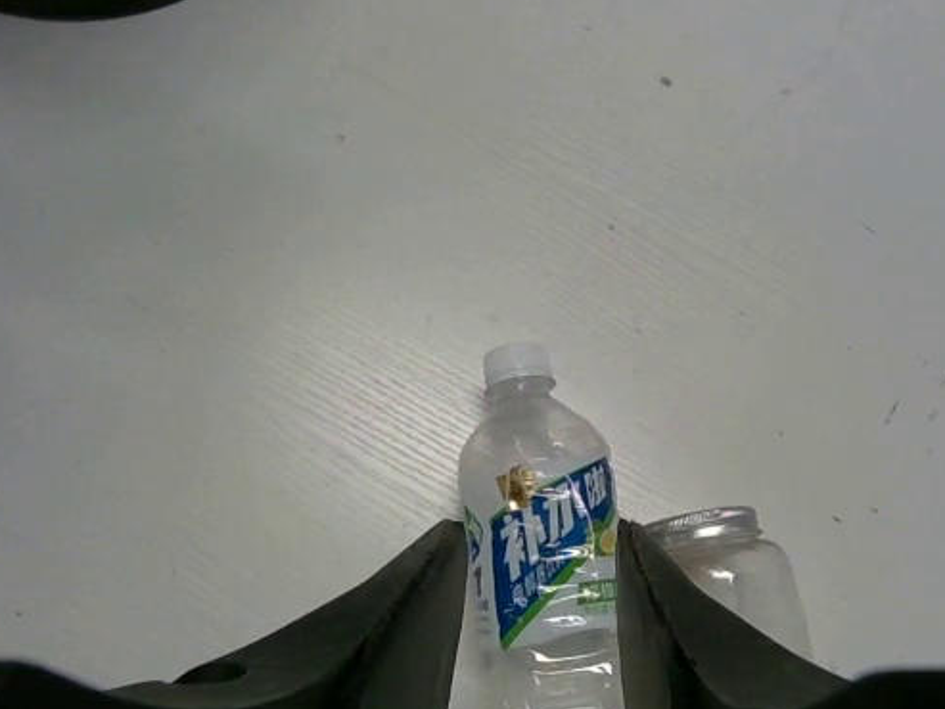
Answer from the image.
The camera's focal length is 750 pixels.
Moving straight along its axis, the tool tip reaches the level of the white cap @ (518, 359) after 0.160 m.
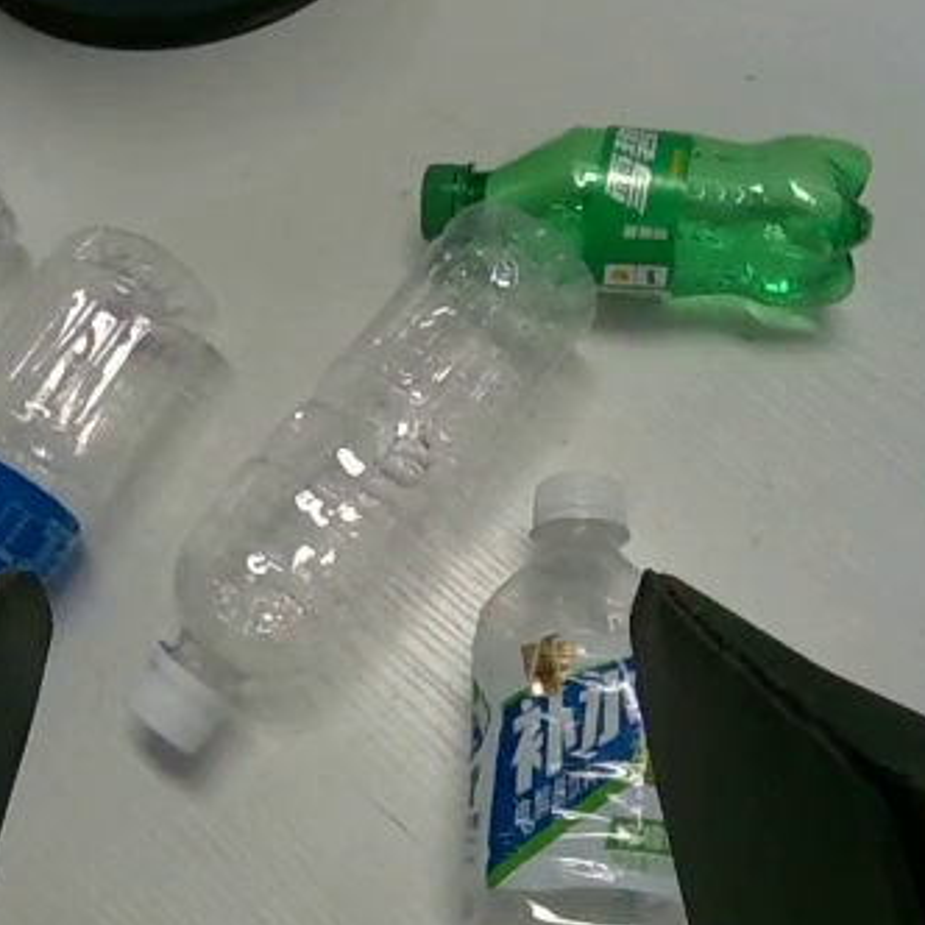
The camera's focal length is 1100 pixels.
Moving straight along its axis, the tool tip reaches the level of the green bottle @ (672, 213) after 0.232 m.
